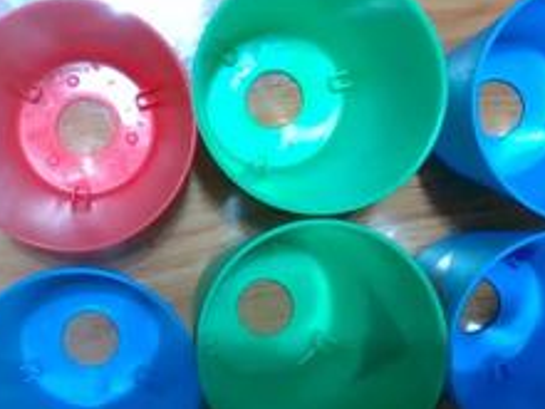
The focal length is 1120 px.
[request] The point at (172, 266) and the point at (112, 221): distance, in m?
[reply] approx 0.058 metres
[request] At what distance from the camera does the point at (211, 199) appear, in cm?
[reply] About 42.8 centimetres from the camera.
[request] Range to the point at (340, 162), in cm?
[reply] Looks like 40.4 centimetres.
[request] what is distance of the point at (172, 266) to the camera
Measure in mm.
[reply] That's 427 millimetres.
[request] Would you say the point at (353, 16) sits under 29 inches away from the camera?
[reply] Yes
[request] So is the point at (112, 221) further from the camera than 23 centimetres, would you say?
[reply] Yes
